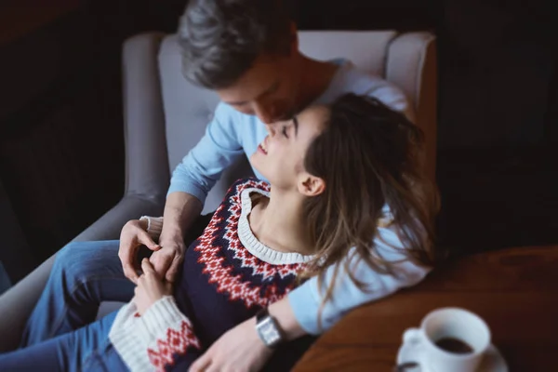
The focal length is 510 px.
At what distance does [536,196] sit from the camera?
1.52m

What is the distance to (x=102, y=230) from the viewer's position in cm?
119

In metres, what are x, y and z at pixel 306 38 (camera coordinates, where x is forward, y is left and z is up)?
(1.15, -0.06, 0.33)

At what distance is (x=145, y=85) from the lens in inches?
52.4

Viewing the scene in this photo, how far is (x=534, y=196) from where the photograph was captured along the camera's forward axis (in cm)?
153

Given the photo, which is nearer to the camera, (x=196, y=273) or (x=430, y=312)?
(x=430, y=312)

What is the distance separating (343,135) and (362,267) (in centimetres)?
21

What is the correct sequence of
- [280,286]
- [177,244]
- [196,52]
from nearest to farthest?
1. [196,52]
2. [280,286]
3. [177,244]

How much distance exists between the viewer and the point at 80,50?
1403mm

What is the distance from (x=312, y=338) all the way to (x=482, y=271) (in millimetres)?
300

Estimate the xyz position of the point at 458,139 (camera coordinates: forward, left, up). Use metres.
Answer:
(1.65, -0.58, 0.15)

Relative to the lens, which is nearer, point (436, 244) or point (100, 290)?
point (436, 244)

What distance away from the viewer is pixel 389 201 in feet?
2.67

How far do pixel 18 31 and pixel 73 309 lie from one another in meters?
0.66

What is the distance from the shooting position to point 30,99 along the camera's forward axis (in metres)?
1.25

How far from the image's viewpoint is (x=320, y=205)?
876mm

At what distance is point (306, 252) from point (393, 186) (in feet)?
0.70

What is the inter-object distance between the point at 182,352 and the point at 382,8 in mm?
1050

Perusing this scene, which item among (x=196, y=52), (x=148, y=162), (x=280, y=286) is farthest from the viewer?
(x=148, y=162)

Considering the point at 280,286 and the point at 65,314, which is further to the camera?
the point at 65,314

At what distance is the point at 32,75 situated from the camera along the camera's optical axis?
4.12ft

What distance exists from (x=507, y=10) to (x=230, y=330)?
46.7 inches

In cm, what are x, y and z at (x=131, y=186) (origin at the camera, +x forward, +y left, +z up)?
(134, 39, 0)
